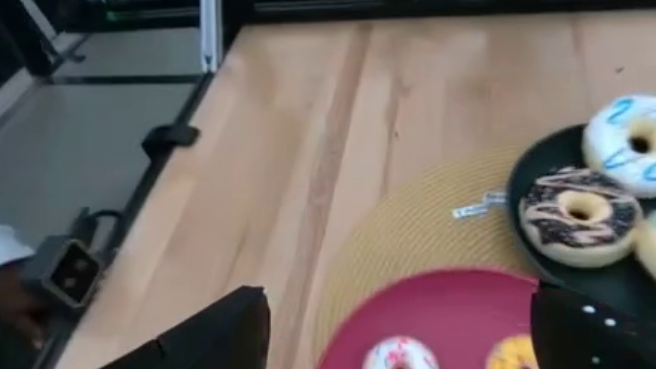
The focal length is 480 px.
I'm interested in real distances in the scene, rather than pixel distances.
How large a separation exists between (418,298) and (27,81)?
2.62 m

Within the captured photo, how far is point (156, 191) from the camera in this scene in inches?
18.97

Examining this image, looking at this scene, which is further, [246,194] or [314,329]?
[246,194]

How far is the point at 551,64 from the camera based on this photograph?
1.685 feet

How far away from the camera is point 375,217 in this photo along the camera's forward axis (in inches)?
16.08

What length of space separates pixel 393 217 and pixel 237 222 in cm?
14.0

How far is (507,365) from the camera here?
28.1 centimetres

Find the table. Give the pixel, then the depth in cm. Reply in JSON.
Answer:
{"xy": [269, 168], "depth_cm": 47.6}

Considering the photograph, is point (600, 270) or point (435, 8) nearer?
point (600, 270)

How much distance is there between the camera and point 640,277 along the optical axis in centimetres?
31.8

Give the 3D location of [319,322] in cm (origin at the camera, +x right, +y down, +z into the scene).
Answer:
(-0.6, 10.2, 35.2)

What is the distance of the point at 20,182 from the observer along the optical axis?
1882mm

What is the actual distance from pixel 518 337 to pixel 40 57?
623mm

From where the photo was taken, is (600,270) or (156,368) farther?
(600,270)

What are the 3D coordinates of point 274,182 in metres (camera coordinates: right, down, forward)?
(-0.050, -0.001, 0.462)

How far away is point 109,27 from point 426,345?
661 mm

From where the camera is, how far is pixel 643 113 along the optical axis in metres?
0.36

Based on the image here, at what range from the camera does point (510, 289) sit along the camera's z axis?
0.32 meters
